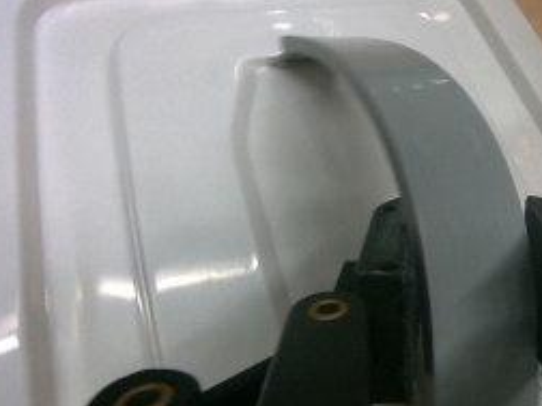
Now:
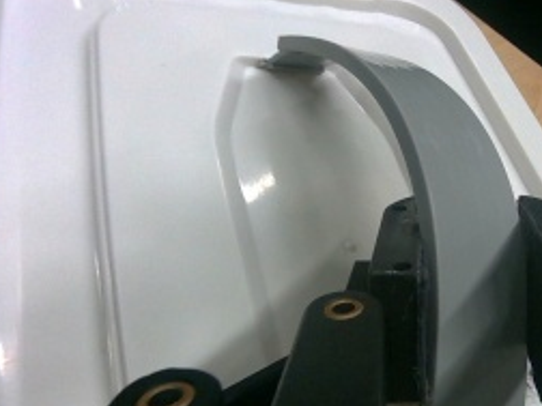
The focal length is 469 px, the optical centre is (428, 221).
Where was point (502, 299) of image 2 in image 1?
moved
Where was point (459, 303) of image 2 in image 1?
moved
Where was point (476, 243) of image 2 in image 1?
moved
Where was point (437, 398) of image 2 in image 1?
moved
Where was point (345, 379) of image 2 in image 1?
on the gripper
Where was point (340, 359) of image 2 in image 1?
on the gripper
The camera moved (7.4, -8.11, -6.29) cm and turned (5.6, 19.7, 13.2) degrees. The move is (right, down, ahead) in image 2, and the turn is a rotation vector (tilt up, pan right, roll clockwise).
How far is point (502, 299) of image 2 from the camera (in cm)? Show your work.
Same point in image 1: it moved, so can't triangulate
Depth: about 8.5 cm
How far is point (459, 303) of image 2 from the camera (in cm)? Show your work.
Same point in image 1: it moved, so can't triangulate
Depth: about 8.0 cm
